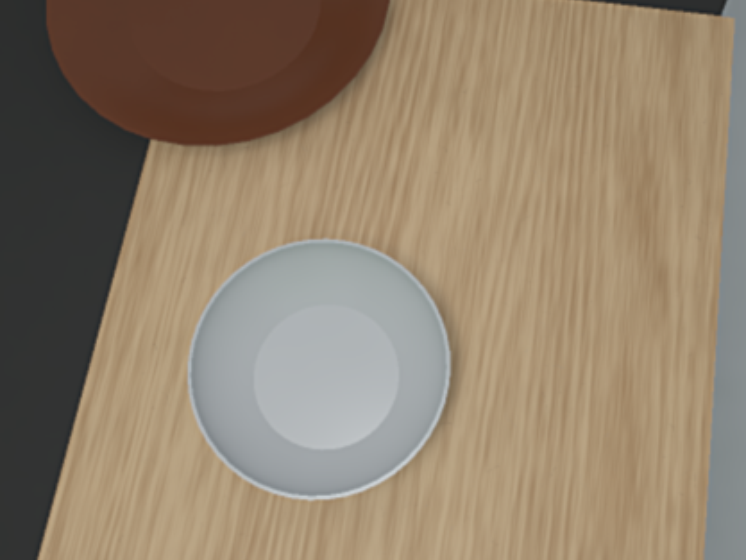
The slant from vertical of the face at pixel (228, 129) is 66°.
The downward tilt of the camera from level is 73°.
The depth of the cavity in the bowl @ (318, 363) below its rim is 4.0 cm.
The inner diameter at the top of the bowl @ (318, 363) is 15.6 cm.
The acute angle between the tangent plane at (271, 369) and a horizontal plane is 0°.
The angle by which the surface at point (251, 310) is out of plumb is 45°.
